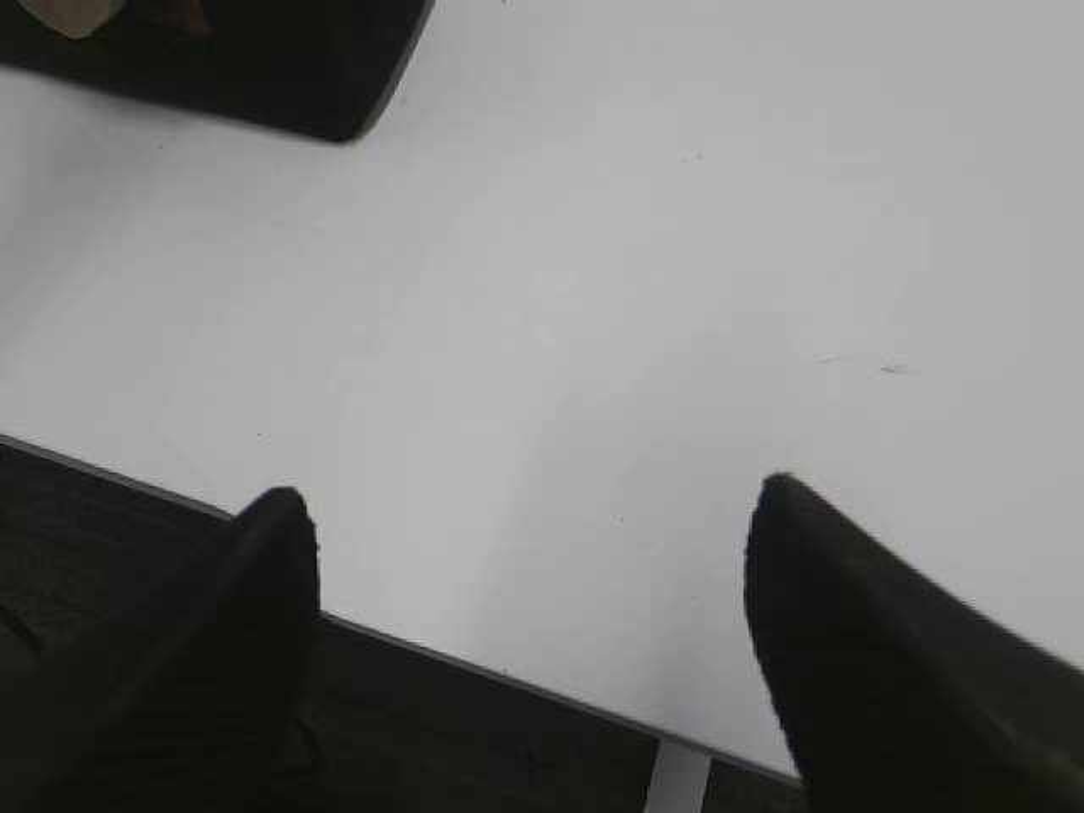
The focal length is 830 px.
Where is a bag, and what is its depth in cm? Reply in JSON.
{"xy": [270, 58], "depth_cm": 39.3}
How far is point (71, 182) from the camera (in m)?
0.401
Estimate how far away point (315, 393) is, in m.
0.350
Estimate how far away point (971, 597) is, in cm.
32.0
